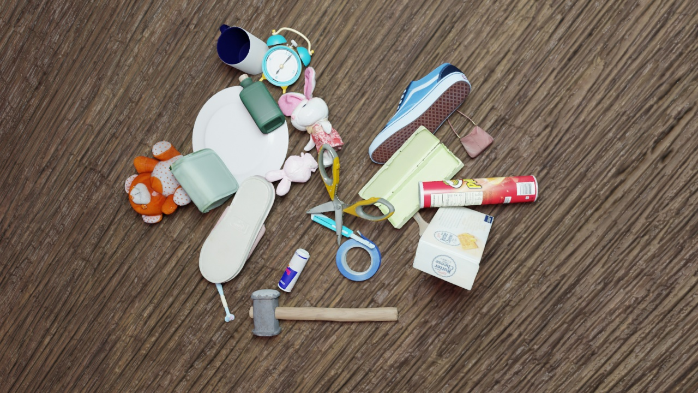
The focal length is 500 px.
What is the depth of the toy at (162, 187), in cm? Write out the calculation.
Edge pixels: (125, 189), (182, 155)
True size across the view ≈ 15.3 cm
Apparent size = √((182 − 125)² + (189 − 155)²) = 66 px
Distance = focal length × true size / apparent size = 500 × 15.3 / 66 = 115.9 cm
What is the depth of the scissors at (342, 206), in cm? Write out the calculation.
Edge pixels: (320, 148), (391, 216)
True size across the view ≈ 19.7 cm
Apparent size = √((391 − 320)² + (216 − 148)²) = 98 px
Distance = focal length × true size / apparent size = 500 × 19.7 / 98 = 100.5 cm
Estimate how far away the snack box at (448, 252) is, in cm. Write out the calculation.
Edge pixels: (464, 207), (440, 279)
True size across the view ≈ 13.7 cm
Apparent size = √((464 − 440)² + (279 − 207)²) = 76 px
Distance = focal length × true size / apparent size = 500 × 13.7 / 76 = 90.1 cm
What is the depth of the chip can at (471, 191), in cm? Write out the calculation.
Edge pixels: (419, 194), (538, 188)
True size across the view ≈ 22.6 cm
Apparent size = √((538 − 419)² + (194 − 188)²) = 119 px
Distance = focal length × true size / apparent size = 500 × 22.6 / 119 = 95.0 cm
